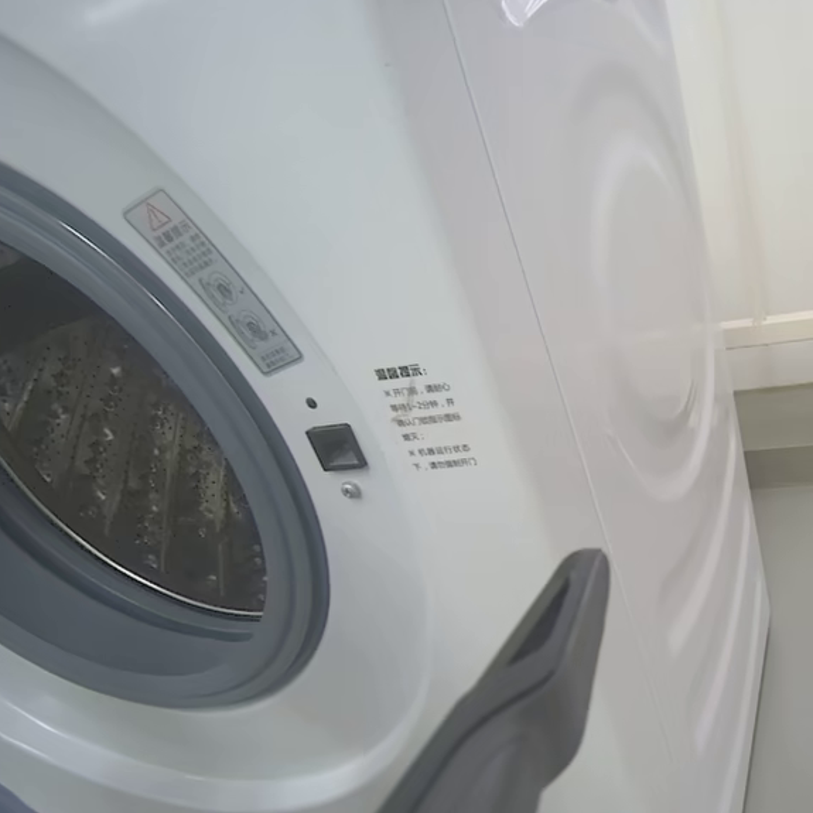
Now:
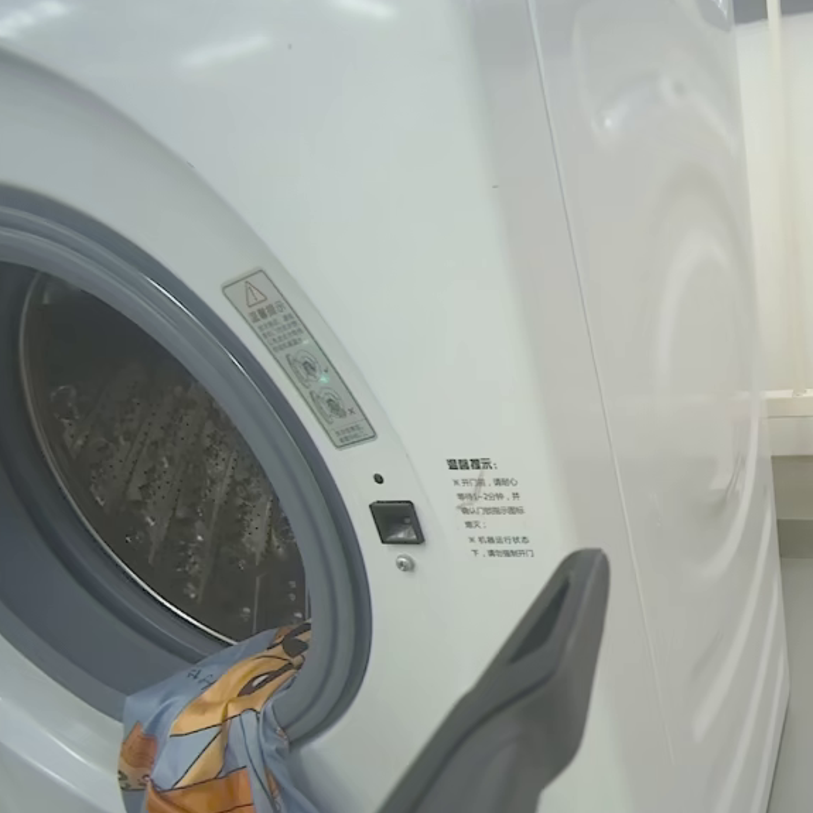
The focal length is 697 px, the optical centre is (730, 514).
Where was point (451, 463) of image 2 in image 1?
[380, 373]
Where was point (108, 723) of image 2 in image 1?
[78, 692]
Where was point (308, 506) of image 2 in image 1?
[245, 440]
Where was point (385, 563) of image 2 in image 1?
[330, 493]
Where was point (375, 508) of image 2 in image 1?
[312, 435]
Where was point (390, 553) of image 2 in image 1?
[334, 481]
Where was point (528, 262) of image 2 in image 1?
[432, 146]
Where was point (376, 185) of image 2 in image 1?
[263, 75]
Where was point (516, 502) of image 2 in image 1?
[452, 409]
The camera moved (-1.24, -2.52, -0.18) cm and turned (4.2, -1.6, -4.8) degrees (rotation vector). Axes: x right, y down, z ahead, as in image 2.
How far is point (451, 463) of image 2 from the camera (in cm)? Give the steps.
Same point in image 1: (380, 373)
Lens distortion: small
Corrected for the turn = (380, 373) rotated by (-4.2, 1.6, 4.8) degrees = (419, 400)
Shift in y = 400 − 463 = -63 px
Pixels from centre = 400 − 514 = -114 px
Depth = (focal length × move down − pixels from centre × move ahead) / shift = (697 × (-2.52) − (-114) × (-0.18)) / (-63) = (-1756.44 − 20.52) / (-63) = -1776.96 / (-63) = 28.2 cm
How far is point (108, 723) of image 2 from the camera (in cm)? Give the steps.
Same point in image 1: (78, 692)
Lens distortion: too large to triangulate
Estimated depth ≈ 45.8 cm
